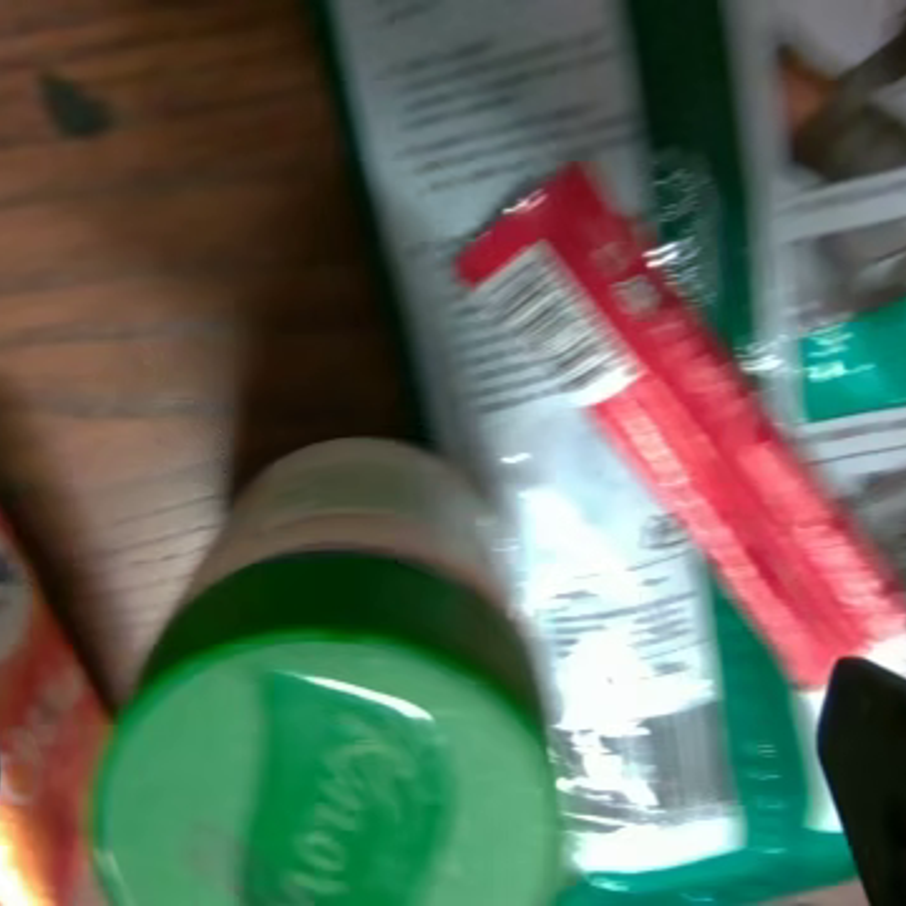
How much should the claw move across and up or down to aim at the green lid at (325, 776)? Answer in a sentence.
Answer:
You'd go 0.3 in left and 0.2 in down.
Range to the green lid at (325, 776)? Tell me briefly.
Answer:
3.9 in or so.
